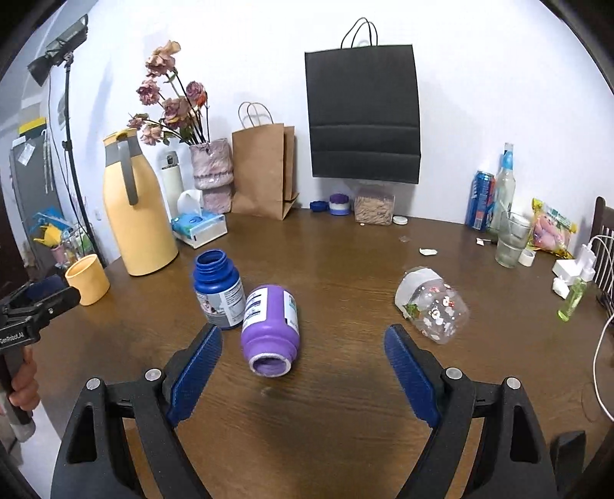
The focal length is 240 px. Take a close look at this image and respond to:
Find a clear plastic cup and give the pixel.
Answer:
[433,306]

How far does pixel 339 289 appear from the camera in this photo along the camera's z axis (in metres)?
0.366

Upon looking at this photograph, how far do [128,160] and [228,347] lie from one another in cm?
35.3

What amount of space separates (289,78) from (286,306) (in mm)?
611

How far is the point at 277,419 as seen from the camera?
19.2 cm

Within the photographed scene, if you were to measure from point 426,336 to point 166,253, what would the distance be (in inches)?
19.92

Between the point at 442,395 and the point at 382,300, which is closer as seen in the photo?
the point at 442,395

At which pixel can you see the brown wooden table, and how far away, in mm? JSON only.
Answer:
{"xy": [344, 403], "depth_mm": 204}

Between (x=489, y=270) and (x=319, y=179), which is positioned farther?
(x=319, y=179)

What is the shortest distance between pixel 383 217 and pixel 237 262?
0.361 m

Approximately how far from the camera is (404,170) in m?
0.443

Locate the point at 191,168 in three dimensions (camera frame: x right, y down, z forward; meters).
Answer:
(-0.411, -0.334, 0.749)

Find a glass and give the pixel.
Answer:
(512, 238)

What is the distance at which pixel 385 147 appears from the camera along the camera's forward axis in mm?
437

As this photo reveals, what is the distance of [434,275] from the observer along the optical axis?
27.6 centimetres

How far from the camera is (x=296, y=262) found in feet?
1.451

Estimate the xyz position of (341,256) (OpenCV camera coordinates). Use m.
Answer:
(0.072, -0.006, 0.451)

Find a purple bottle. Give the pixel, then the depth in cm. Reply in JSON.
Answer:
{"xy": [271, 330], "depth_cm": 22.4}

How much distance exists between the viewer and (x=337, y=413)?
0.195 m

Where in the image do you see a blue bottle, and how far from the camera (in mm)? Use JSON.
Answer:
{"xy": [219, 288], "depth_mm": 269}

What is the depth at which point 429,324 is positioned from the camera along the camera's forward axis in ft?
0.805

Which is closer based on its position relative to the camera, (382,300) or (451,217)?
(382,300)
